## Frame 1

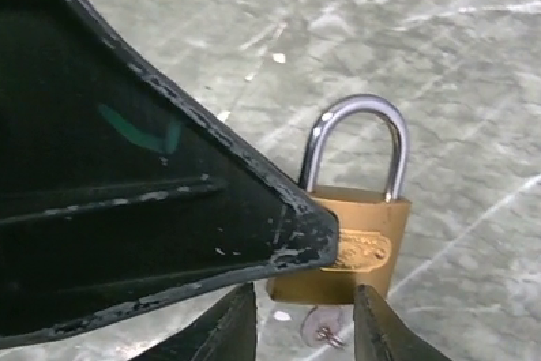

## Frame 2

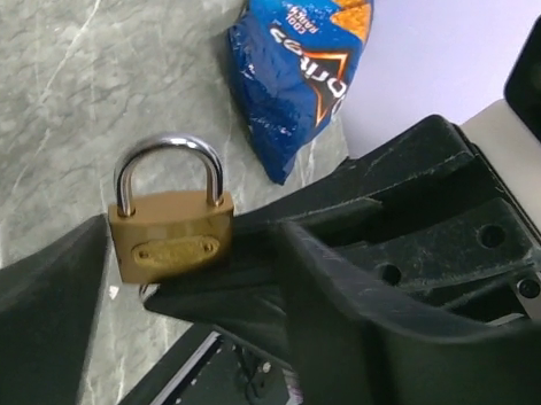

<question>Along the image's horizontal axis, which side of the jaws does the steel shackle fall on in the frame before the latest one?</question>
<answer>right</answer>
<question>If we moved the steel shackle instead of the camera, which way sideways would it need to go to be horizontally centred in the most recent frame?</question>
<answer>right</answer>
